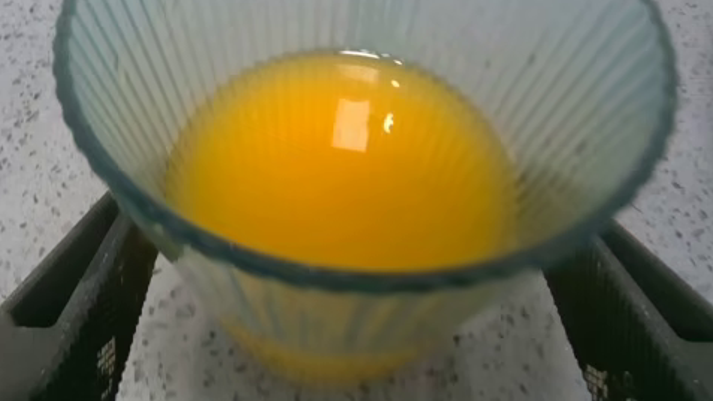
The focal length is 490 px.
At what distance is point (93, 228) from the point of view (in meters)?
0.091

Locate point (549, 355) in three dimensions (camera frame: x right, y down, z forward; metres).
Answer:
(0.060, 0.049, 0.158)

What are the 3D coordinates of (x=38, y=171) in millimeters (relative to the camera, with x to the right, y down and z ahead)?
(-120, -11, 171)

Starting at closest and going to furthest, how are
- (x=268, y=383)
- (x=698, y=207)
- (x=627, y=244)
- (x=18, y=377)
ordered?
(x=18, y=377) < (x=627, y=244) < (x=268, y=383) < (x=698, y=207)

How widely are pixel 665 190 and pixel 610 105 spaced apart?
0.137 metres

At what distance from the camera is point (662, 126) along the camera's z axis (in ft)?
0.223

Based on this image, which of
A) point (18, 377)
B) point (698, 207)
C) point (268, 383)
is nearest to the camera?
point (18, 377)

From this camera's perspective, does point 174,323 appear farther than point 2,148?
No

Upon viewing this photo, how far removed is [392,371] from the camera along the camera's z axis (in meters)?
0.149

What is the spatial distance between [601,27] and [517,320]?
0.103 metres

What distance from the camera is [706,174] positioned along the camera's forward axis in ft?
0.665

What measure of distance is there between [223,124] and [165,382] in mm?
80

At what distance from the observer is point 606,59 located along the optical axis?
0.086 metres

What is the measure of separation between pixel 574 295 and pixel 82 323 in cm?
9.4

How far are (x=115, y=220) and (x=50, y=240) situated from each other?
0.087m

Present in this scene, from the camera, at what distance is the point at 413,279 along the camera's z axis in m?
0.049

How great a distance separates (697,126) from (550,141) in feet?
0.512

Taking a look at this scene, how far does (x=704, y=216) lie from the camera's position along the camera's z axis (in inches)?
7.58

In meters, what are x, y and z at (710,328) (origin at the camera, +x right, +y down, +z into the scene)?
(0.057, 0.021, 0.083)

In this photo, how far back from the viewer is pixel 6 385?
0.200 ft

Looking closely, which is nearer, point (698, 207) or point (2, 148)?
point (2, 148)

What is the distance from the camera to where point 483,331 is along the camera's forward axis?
15.9cm
